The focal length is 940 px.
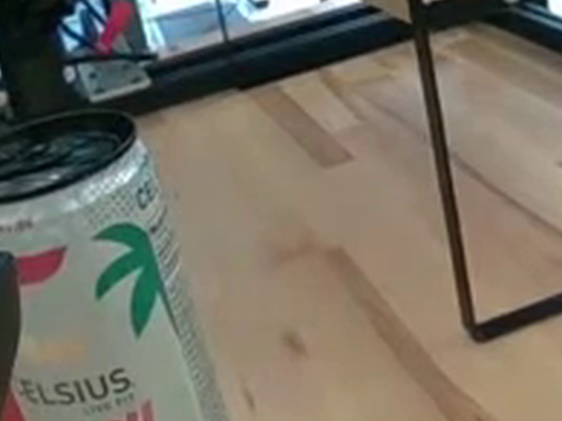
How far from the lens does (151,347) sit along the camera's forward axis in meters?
0.25

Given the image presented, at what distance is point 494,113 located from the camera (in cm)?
60.4

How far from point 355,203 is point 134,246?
30.3 cm

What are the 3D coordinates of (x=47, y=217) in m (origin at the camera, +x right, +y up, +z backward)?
(-0.057, -0.002, -0.228)

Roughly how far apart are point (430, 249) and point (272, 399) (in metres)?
0.12

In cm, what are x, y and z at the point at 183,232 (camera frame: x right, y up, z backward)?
(-5.8, -1.2, -54.9)

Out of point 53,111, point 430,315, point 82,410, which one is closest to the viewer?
point 82,410

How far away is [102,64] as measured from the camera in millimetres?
805

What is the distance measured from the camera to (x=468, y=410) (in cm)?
36.0

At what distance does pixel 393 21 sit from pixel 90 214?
57.9cm

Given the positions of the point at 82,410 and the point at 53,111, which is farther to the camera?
the point at 53,111

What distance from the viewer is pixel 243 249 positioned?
0.51m

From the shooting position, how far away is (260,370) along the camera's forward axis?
1.347 feet

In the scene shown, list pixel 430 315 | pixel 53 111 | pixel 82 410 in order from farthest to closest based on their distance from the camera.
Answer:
pixel 53 111
pixel 430 315
pixel 82 410

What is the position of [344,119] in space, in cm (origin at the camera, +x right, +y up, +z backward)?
(4.4, 6.4, -65.1)

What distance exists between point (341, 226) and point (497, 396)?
0.17 meters

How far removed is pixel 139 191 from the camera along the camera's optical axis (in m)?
0.24

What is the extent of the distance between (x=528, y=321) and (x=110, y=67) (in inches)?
19.96

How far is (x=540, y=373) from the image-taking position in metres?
0.37

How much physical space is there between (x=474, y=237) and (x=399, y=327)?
0.08 metres

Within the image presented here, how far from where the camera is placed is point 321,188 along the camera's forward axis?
0.56m

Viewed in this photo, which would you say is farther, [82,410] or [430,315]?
[430,315]
